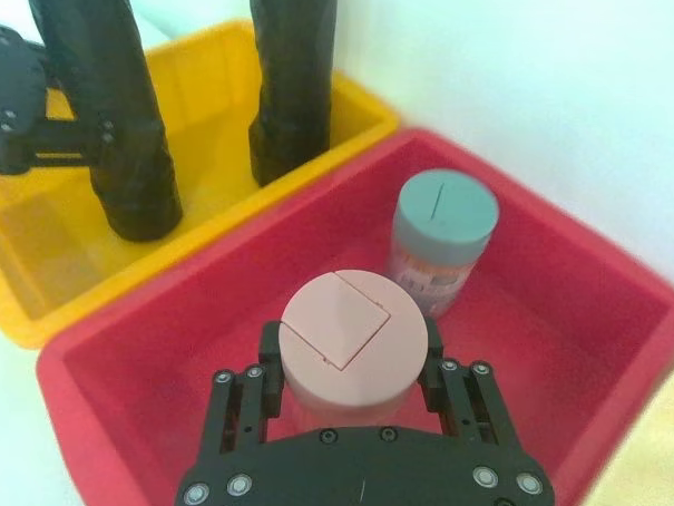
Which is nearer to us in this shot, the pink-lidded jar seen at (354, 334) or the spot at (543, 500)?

the spot at (543, 500)

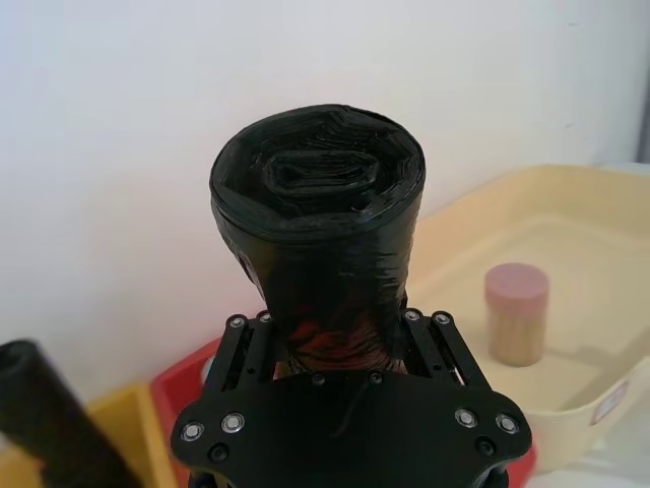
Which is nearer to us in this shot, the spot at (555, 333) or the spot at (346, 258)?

the spot at (346, 258)

